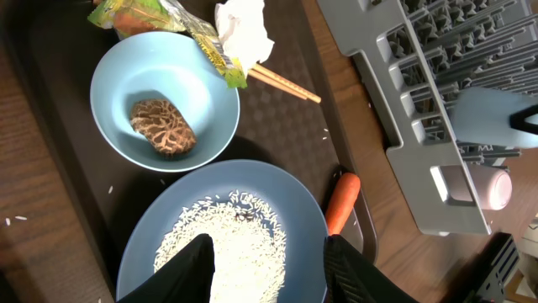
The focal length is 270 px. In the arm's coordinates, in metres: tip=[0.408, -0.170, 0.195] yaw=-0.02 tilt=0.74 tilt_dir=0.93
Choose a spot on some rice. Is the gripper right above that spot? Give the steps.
Rice: pixel (238, 220)
Spot straight below the gripper: (176, 208)
Offset right in the picture ~ 0.065 m
Offset up in the picture ~ -0.015 m
Picture right, in the arm's axes = (cos(yaw), sin(yaw)) = (cos(-0.02), sin(-0.02)) = (1.000, -0.020)
Picture up, in the arm's axes = (-sin(yaw), cos(yaw)) = (0.020, 1.000)
Move = offset right * picture right + offset up * picture up = 0.065 * (1.000, -0.020) + (-0.015) * (0.020, 1.000) = (0.065, -0.016) m
Target = tip + move = (0.408, -0.170) + (0.065, -0.016) = (0.473, -0.186) m
Length of the move = sqrt(0.065**2 + (-0.016)**2) = 0.067 m
Lined up (within 0.02 m)? 0.067 >= 0.02, so no
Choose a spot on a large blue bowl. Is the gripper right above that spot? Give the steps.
Large blue bowl: pixel (155, 66)
Spot straight below the gripper: (176, 208)
Offset right in the picture ~ -0.028 m
Offset up in the picture ~ 0.131 m
Picture right, in the arm's axes = (cos(yaw), sin(yaw)) = (cos(-0.02), sin(-0.02)) = (1.000, -0.020)
Picture up, in the arm's axes = (-sin(yaw), cos(yaw)) = (0.020, 1.000)
Move = offset right * picture right + offset up * picture up = -0.028 * (1.000, -0.020) + 0.131 * (0.020, 1.000) = (-0.025, 0.132) m
Target = tip + move = (0.408, -0.170) + (-0.025, 0.132) = (0.383, -0.038) m
Length of the move = sqrt((-0.025)**2 + 0.132**2) = 0.134 m
Lined up (within 0.02 m)? 0.134 >= 0.02, so no
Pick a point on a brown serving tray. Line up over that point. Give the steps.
Brown serving tray: pixel (59, 45)
Spot straight below the gripper: (176, 208)
Offset right in the picture ~ -0.105 m
Offset up in the picture ~ 0.141 m
Picture right, in the arm's axes = (cos(yaw), sin(yaw)) = (cos(-0.02), sin(-0.02)) = (1.000, -0.020)
Picture up, in the arm's axes = (-sin(yaw), cos(yaw)) = (0.020, 1.000)
Move = offset right * picture right + offset up * picture up = -0.105 * (1.000, -0.020) + 0.141 * (0.020, 1.000) = (-0.102, 0.143) m
Target = tip + move = (0.408, -0.170) + (-0.102, 0.143) = (0.306, -0.027) m
Length of the move = sqrt((-0.102)**2 + 0.143**2) = 0.176 m
Already lined up (within 0.02 m)? 0.176 >= 0.02, so no
